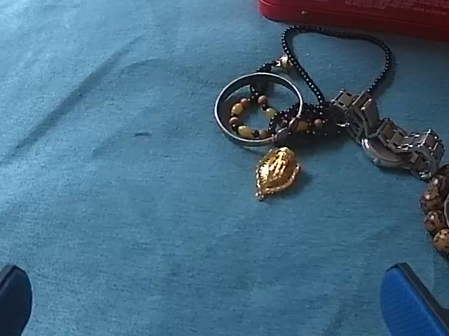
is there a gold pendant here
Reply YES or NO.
YES

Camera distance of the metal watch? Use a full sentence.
The depth of the metal watch is 21.0 cm.

